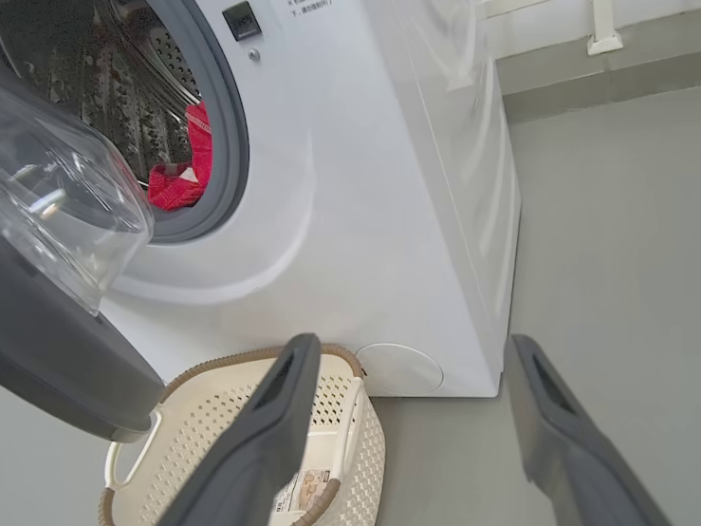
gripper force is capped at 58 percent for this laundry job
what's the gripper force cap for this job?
58 percent

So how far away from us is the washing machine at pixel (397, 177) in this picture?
Around 0.356 metres.

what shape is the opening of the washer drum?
round

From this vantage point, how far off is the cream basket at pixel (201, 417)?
Around 0.616 metres.

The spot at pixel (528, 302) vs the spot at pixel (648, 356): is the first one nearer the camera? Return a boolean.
False

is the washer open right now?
yes, it's open

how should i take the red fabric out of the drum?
pinch a loose fold and pull gently

